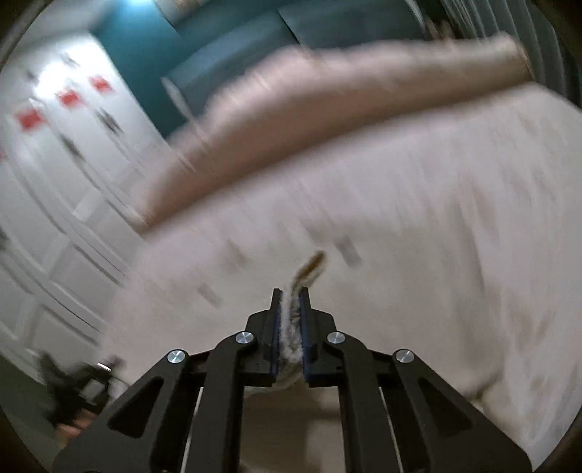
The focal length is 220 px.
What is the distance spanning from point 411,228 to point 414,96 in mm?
411

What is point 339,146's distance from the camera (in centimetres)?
47.6

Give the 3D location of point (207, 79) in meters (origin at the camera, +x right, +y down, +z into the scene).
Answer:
(-0.567, -1.050, 1.144)

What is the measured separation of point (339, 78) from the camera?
430mm

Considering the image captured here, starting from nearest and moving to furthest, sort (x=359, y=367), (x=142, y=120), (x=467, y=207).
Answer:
(x=359, y=367), (x=467, y=207), (x=142, y=120)

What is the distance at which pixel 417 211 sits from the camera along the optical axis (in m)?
0.25

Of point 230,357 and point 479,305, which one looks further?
point 479,305

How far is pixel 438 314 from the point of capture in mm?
165

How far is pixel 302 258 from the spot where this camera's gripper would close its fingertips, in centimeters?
16.8

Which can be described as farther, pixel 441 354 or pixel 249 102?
pixel 249 102

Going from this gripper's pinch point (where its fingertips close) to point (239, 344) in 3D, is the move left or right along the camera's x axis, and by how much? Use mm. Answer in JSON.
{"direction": "left", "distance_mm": 20}

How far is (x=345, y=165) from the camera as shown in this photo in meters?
0.41

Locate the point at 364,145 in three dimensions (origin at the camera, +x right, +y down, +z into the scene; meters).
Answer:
(0.151, -0.192, 0.427)

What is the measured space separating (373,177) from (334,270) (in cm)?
18.1

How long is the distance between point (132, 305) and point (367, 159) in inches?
24.22

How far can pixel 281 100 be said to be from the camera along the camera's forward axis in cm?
47.2

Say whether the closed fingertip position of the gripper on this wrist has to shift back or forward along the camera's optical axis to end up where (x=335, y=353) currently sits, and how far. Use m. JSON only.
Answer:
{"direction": "back", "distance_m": 0.059}

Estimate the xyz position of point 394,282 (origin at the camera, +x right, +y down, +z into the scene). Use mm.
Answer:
(104, 47, 212)

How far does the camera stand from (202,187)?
625mm

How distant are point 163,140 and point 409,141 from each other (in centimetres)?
184.7

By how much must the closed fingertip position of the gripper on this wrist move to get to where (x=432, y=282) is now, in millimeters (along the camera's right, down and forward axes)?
(138, 8, 60)

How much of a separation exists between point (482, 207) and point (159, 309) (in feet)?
1.81

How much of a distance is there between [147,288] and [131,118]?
61.83 inches

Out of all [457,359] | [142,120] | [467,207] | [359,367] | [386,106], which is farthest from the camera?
[142,120]

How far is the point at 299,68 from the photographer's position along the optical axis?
0.77 metres

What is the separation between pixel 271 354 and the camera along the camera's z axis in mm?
73
